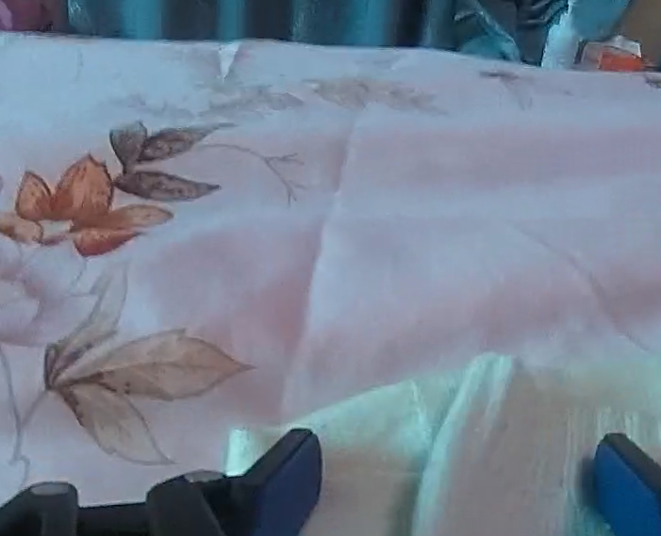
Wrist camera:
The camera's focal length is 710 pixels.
**Question:** I'm checking: pixel (121, 481) further than 200 millimeters from the camera? (Y/N)
**Answer:** N

**Question:** How far does pixel (636, 316) lie from the point of view of this shot, in millimeters?
**Answer:** Approximately 197 millimeters

**Question:** Pixel (648, 342) or pixel (140, 411): which one is nearer the camera?
**Answer:** Pixel (140, 411)

**Question:** What depth would a depth sensor at the camera report for pixel (528, 103), in millimeters?
**Answer:** Approximately 303 millimeters

**Question:** Pixel (140, 411) to pixel (322, 233), how far, in millimeters?
**Answer:** Approximately 82 millimeters

**Question:** Checking: how far is pixel (145, 451) from my camera right now, in millimeters?
**Answer:** Approximately 146 millimeters

